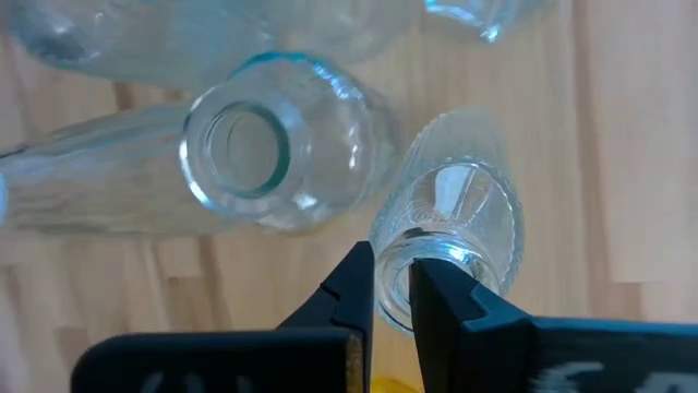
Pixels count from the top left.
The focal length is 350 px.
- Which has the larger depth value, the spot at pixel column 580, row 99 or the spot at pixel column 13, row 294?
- The spot at pixel column 13, row 294.
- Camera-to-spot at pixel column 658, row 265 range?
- 19.3 cm.
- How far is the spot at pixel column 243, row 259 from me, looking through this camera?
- 21.0 cm.
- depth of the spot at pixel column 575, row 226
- 20.1 cm.
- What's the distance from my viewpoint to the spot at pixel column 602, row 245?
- 19.9 cm.
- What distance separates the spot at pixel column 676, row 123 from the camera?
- 18.1 cm.
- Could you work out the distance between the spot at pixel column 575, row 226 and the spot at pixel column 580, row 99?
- 7.0 cm.
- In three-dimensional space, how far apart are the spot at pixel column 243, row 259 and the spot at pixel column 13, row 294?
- 29.5 cm.
